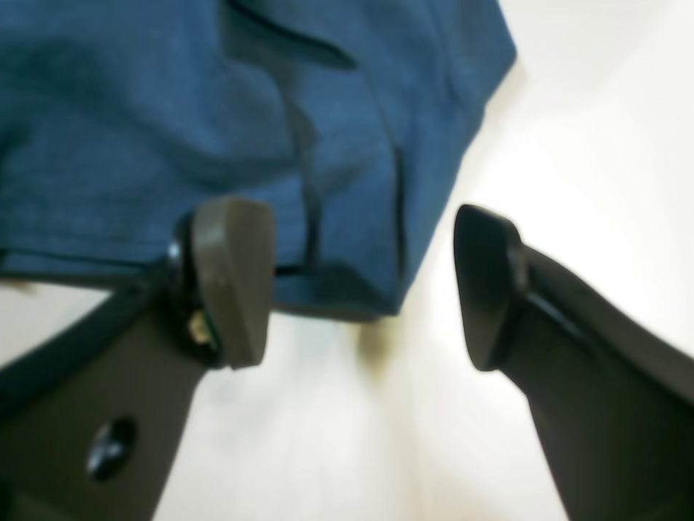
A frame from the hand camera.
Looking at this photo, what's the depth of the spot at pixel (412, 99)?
14.8cm
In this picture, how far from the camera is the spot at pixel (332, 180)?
14.8cm
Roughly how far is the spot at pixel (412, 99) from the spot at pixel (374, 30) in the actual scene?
2.9cm
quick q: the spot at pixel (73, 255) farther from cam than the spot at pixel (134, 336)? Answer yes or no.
Yes
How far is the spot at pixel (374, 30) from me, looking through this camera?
14.7cm
